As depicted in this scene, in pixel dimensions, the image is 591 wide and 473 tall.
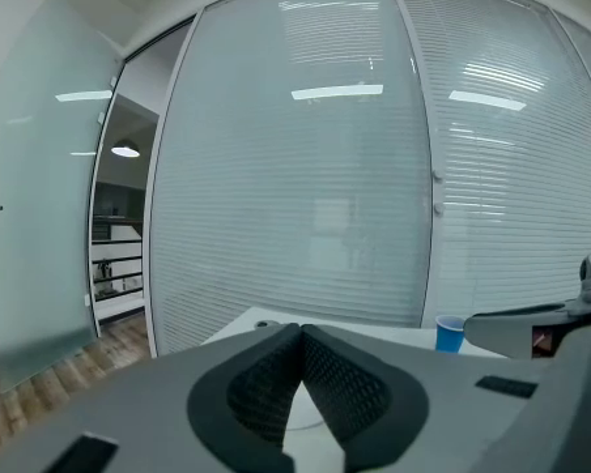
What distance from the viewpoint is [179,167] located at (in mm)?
722

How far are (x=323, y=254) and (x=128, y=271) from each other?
7.030ft

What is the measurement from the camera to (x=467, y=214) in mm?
453

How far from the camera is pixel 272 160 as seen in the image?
1.987 ft

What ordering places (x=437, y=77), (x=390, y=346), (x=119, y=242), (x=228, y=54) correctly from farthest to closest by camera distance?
(x=119, y=242)
(x=228, y=54)
(x=437, y=77)
(x=390, y=346)

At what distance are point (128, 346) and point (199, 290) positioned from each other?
129.0 cm

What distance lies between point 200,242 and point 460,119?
977 mm

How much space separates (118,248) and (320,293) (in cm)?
204.7

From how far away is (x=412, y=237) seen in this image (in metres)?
0.497

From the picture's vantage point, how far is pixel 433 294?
1.560ft

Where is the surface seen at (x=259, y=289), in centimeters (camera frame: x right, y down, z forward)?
(-11.7, 17.3, 62.8)

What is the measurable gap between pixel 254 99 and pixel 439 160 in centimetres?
65.4

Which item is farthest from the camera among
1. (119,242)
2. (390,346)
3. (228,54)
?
(119,242)

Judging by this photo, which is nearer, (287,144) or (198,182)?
(287,144)

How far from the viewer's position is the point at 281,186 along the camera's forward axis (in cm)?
59.8

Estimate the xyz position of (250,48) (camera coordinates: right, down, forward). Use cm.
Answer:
(-19.6, -79.8, 62.7)

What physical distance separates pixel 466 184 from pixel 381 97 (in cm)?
37.0

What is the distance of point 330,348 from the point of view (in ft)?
0.265

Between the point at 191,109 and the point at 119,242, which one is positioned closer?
the point at 191,109

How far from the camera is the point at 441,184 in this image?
18.40 inches

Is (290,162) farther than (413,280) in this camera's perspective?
Yes

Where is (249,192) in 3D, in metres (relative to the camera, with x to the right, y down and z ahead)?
(-0.154, -0.144, 0.631)

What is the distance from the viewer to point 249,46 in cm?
62.9
